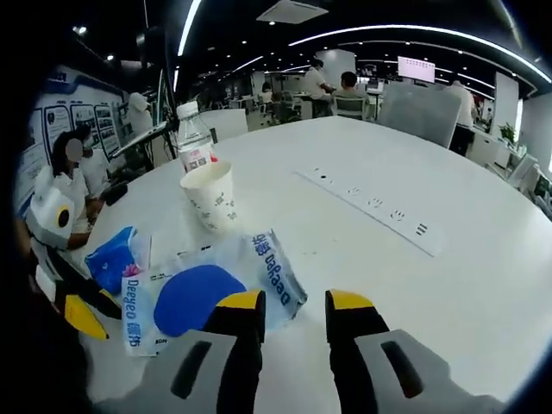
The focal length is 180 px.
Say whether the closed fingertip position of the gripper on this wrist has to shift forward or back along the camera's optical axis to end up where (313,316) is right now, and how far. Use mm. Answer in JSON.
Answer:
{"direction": "forward", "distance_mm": 20}

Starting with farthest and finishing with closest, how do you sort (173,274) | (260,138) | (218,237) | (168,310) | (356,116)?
(356,116), (260,138), (218,237), (173,274), (168,310)

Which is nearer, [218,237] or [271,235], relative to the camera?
[271,235]

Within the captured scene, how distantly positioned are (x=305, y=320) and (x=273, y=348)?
4.0 centimetres

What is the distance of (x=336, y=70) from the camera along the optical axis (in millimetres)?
3938

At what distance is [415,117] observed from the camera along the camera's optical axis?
646mm

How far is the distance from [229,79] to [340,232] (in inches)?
240.24

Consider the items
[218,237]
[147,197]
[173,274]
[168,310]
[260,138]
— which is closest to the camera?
[168,310]

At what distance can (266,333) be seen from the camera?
0.447 ft

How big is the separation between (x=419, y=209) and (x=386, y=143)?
1.163 ft

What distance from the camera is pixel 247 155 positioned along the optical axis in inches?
18.97

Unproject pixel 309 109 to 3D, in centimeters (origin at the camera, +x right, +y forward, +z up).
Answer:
(39.2, 359.0, 226.3)

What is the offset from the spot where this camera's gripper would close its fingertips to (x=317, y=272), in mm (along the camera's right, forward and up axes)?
(17, 58, -9)

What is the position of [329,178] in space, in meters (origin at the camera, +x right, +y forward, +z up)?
(0.073, 0.339, 0.061)

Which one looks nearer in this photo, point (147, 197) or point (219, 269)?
point (219, 269)

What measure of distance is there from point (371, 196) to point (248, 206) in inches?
7.98

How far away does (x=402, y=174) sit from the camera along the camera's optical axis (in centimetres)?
34.2

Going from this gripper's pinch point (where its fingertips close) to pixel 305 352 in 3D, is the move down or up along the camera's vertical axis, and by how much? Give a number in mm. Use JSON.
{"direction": "down", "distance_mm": 63}

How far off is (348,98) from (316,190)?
2.46 meters

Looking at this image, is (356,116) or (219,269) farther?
(356,116)

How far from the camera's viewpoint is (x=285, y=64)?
4.45m

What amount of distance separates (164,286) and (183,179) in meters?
0.14

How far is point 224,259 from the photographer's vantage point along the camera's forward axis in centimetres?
19.0

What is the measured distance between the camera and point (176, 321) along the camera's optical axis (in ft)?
0.43

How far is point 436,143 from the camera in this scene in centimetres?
57.4

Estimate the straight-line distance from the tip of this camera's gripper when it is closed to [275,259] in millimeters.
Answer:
54

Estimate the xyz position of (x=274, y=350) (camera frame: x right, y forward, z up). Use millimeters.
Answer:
(-14, 123, -119)
